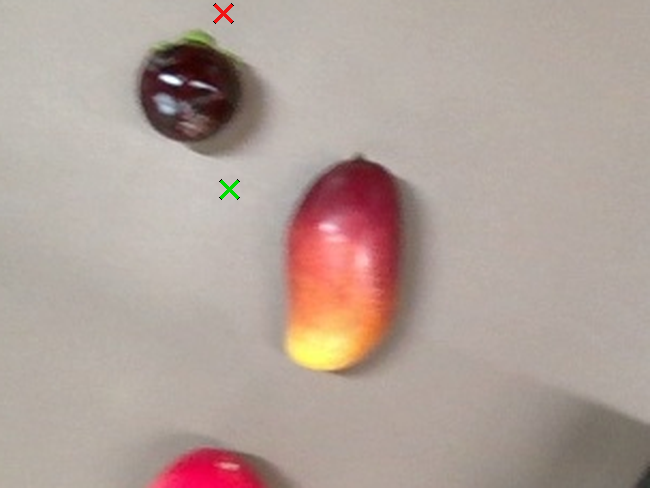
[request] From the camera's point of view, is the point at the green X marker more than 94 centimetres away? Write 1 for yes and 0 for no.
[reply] 0
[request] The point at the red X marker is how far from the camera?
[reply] The estimated depth of the point at the red X marker from the camera is 53.5 centimetres.
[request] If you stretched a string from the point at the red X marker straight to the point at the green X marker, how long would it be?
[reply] The point at the red X marker and the point at the green X marker are 11.1 centimetres apart.
